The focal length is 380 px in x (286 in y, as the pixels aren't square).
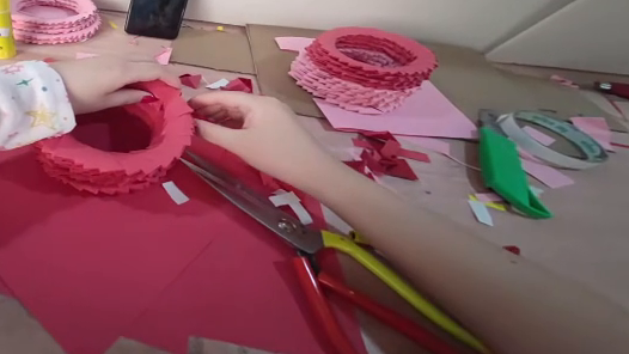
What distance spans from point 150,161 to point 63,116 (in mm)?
73

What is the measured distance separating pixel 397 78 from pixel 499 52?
1.053 ft

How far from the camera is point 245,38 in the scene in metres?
0.53

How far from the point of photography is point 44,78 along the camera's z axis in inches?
7.95

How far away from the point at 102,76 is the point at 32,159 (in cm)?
11.4

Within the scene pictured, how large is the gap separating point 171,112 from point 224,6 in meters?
0.35

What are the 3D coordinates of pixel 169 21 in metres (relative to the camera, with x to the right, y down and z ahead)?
(-0.155, -0.256, 0.443)

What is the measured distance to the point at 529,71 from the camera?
71.1 cm

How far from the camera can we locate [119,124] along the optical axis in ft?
1.07

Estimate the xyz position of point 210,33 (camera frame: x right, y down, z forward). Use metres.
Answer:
(-0.114, -0.258, 0.511)

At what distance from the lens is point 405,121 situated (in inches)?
19.75

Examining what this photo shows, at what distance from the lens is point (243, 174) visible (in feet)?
1.18

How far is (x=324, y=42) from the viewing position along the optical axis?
1.446 ft

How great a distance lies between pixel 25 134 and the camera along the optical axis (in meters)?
0.21

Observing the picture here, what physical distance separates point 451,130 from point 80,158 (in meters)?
0.41

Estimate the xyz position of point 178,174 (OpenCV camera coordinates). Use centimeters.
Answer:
(-9.9, 0.7, 32.1)

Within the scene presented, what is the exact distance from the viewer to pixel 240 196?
334 mm
